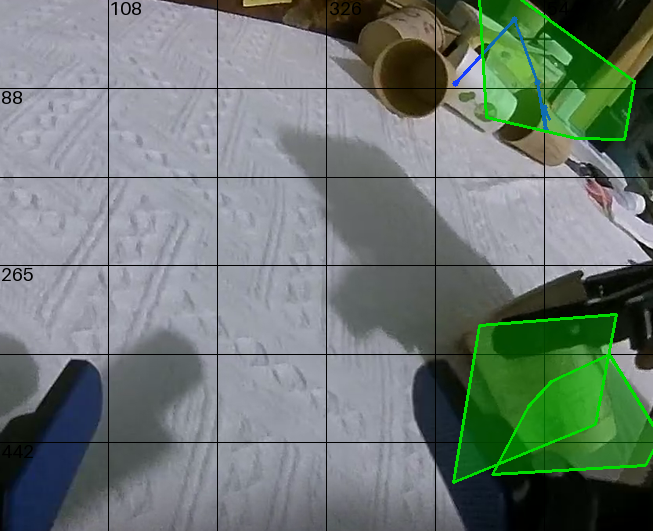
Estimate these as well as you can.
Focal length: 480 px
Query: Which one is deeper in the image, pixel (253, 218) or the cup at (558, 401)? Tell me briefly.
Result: The farther one is pixel (253, 218).
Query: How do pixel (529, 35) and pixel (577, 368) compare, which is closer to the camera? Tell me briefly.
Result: I'd say pixel (577, 368).
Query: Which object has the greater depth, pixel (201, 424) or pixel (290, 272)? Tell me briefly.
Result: Probably pixel (290, 272).
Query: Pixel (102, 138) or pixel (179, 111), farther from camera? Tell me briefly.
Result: Pixel (179, 111), by depth.
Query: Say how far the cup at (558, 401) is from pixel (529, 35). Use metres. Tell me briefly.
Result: I get 0.676 m.
